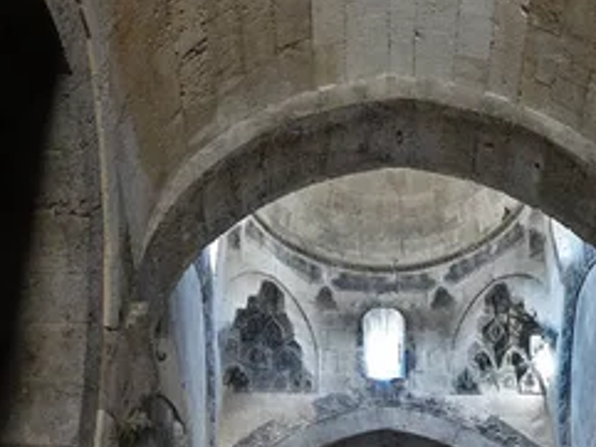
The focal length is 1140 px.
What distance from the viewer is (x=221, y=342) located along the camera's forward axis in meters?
9.61

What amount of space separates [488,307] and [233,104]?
544 centimetres

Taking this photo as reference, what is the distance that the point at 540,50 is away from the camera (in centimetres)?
515

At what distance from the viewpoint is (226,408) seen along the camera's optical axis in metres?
9.56

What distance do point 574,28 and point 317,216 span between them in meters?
6.09

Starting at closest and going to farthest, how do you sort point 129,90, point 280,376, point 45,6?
1. point 45,6
2. point 129,90
3. point 280,376

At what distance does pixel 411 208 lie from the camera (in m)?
11.1

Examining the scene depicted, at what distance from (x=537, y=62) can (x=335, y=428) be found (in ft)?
16.9

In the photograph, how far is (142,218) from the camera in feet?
16.3

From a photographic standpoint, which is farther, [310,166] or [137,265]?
[310,166]

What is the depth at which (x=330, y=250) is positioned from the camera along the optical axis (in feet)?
35.2

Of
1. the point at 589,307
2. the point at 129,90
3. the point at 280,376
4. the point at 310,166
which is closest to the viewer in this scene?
the point at 129,90

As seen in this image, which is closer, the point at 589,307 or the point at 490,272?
the point at 589,307

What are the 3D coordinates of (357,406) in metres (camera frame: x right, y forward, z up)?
(0.52, 9.81, -1.59)

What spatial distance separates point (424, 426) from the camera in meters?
9.66

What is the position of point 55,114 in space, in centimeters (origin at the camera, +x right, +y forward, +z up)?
(-87, 421, 39)

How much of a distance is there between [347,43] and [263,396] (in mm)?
5060

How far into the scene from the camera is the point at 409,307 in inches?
413

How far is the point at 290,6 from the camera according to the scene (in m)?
5.10

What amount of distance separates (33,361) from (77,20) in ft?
4.28

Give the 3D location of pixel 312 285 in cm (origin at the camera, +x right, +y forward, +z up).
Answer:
(14, 1046, -57)

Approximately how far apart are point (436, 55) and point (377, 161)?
0.73 m

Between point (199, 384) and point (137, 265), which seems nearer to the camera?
point (137, 265)
